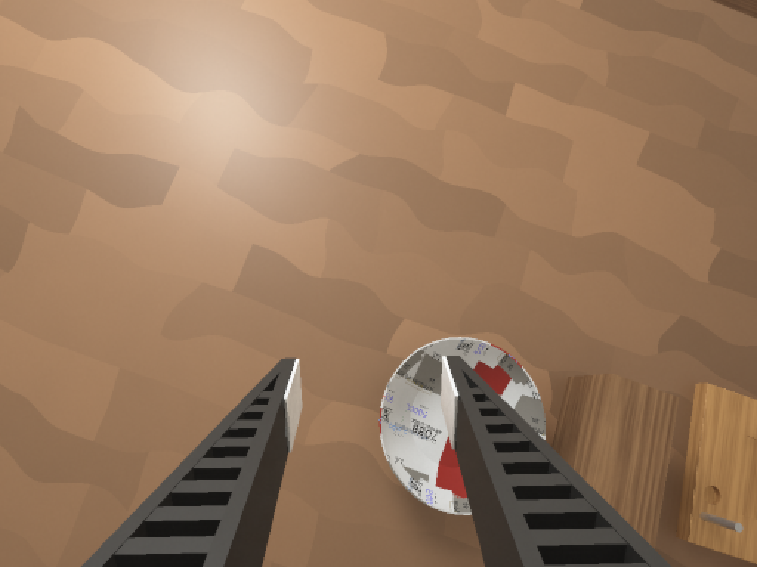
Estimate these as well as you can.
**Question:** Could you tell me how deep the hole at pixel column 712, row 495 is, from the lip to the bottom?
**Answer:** 0.005 m.

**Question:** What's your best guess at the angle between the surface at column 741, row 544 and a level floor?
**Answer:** 0°.

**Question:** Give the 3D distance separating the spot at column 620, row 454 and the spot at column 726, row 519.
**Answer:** 0.138 m.

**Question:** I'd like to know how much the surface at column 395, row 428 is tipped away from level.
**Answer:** 44°.

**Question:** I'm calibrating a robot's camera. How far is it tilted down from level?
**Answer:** 75°.

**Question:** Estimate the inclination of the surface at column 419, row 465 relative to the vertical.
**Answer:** 49°.

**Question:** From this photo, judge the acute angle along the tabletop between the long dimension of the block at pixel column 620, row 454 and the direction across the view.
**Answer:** 71°.

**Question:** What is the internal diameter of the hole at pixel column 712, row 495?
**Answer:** 0.014 m.

